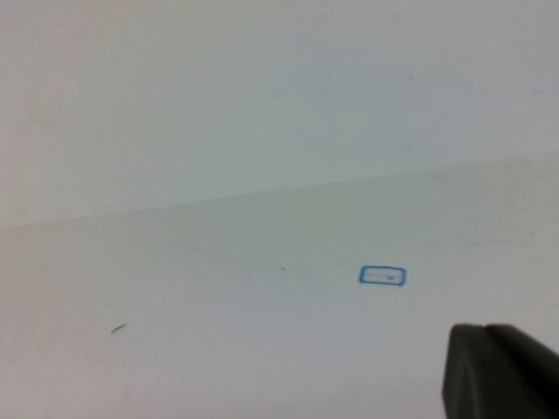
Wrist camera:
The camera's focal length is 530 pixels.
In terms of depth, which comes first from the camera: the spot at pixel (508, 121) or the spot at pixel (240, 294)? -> the spot at pixel (240, 294)
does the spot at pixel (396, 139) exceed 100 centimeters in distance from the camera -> no
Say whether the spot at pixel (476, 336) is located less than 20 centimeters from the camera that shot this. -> yes
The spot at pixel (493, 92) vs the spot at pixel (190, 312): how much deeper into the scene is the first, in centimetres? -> approximately 7.9 centimeters
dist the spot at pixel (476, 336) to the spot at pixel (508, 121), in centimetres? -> approximately 49.0 centimeters
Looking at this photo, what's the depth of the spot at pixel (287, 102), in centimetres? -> approximately 51.8 centimeters
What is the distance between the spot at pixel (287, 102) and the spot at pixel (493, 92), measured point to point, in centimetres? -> approximately 20.0 centimeters
